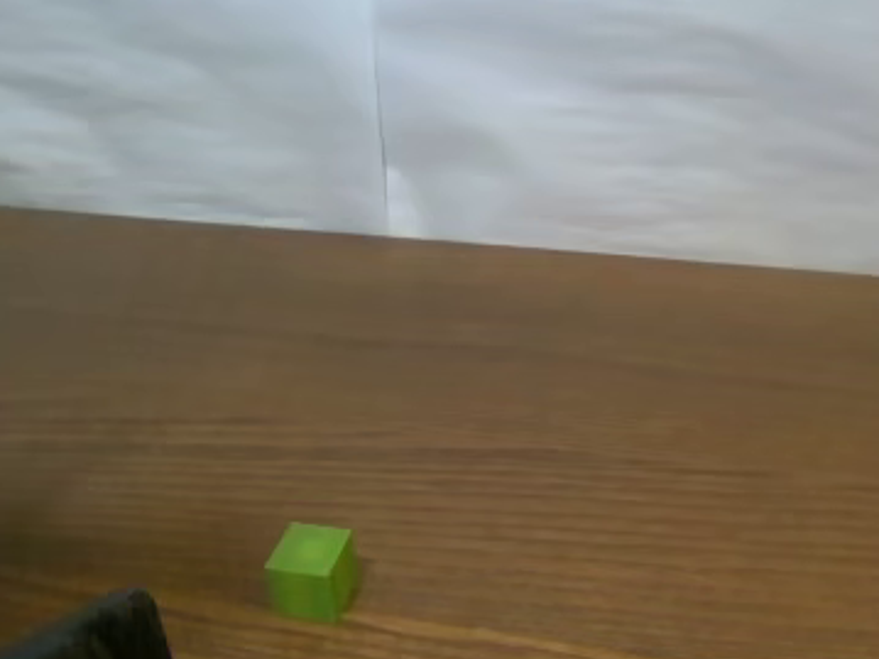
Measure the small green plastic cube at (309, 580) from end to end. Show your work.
Physical size ~ 3.6 cm
Edge pixels: (305, 619), (316, 526)
Size in pixels = sqrt((316 - 305)**2 + (619 - 526)**2) = 94 px
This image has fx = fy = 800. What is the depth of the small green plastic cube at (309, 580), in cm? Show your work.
Depth = focal length * physical size / size in pixels = 800 * 3.6 / 94 = 30.6 cm
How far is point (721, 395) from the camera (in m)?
0.464
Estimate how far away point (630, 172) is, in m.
0.605
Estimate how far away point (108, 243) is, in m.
0.636
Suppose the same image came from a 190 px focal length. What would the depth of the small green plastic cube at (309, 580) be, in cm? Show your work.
Depth = focal length * physical size / size in pixels = 190 * 3.6 / 94 = 7.3 cm
